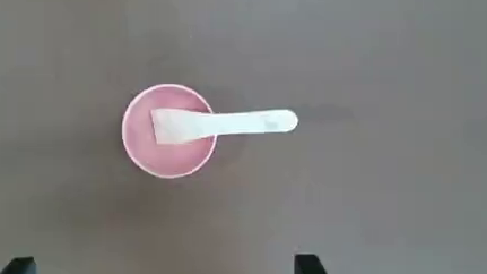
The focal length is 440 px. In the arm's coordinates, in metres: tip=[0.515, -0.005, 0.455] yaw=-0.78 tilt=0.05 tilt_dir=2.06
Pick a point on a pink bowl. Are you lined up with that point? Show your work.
Pink bowl: at (163, 161)
Spot straight below the gripper: (204, 115)
Error right in the picture: about -0.055 m
Error up in the picture: about -0.063 m
Picture right, in the arm's axes = (cos(yaw), sin(yaw)) = (cos(-0.78), sin(-0.78)) = (0.711, -0.703)
Picture up, in the arm's axes = (-sin(yaw), cos(yaw)) = (0.703, 0.711)
Move = error right * picture right + error up * picture up = -0.055 * (0.711, -0.703) + (-0.063) * (0.703, 0.711) = (-0.083, -0.006) m
Goal = tip + move = (0.515, -0.005) + (-0.083, -0.006) = (0.432, -0.011) m
Distance to move = sqrt((-0.083)^2 + (-0.006)^2) = 0.083 m
Lined up (within 0.02 m)? 0.083 >= 0.02, so no
